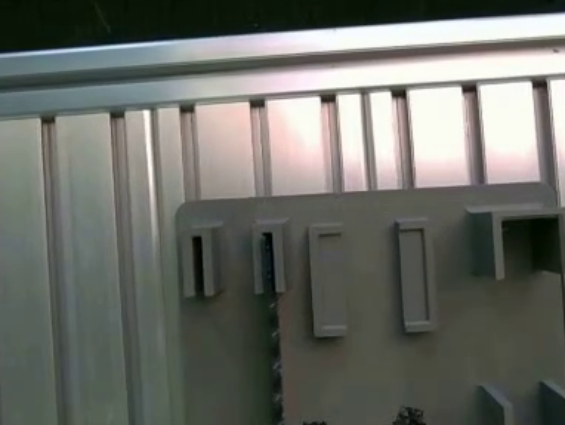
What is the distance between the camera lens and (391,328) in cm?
31.6

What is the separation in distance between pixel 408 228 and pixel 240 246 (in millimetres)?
91

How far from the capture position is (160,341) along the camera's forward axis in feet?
1.085

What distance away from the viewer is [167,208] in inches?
13.05

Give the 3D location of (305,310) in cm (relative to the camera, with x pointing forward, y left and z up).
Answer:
(31.9, -1.3, -5.3)

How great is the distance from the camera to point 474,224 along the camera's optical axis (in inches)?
12.11

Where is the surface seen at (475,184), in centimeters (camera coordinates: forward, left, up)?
(32.2, -10.8, 1.6)

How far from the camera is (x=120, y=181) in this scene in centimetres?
33.5

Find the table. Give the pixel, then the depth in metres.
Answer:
(24, 325), 0.336 metres

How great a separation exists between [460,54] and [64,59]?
224 mm

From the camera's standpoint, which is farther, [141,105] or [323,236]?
[141,105]

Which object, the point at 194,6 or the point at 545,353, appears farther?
the point at 194,6

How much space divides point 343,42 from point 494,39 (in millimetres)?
85

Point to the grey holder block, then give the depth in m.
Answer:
(438, 362), 0.315 m

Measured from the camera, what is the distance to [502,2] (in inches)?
42.73

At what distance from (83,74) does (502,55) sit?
0.237 metres

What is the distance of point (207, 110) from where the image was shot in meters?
0.331

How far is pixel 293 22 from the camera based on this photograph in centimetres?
110.3

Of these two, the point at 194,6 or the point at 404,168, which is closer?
the point at 404,168
